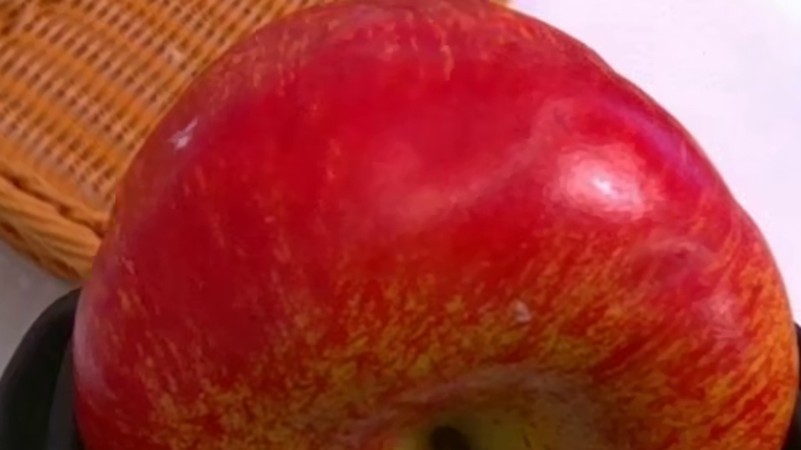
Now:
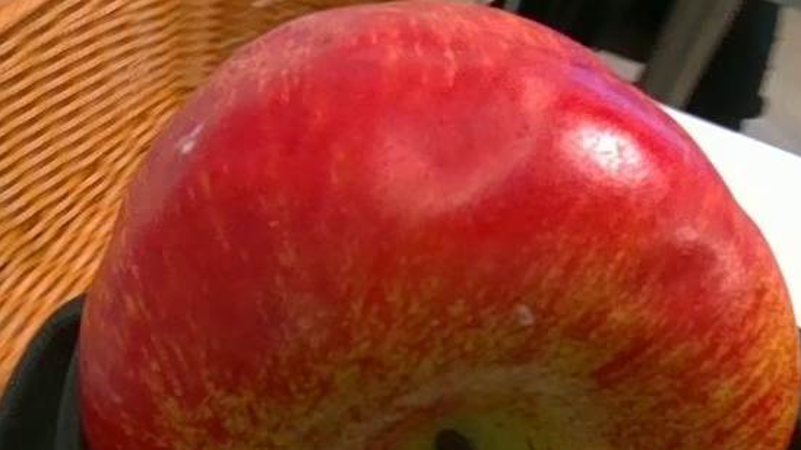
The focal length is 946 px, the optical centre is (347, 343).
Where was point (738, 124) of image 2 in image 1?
out of view
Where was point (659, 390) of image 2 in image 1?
on the gripper
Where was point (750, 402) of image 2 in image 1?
on the gripper
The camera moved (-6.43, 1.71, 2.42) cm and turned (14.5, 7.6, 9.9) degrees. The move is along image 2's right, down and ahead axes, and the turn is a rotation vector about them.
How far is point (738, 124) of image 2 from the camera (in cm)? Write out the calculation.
Same point in image 1: out of view, so can't triangulate
Depth by eye ≈ 126.2 cm
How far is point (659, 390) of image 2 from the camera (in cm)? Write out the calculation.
Same point in image 1: it moves with the camera, so can't triangulate
Depth by eye ≈ 8.6 cm
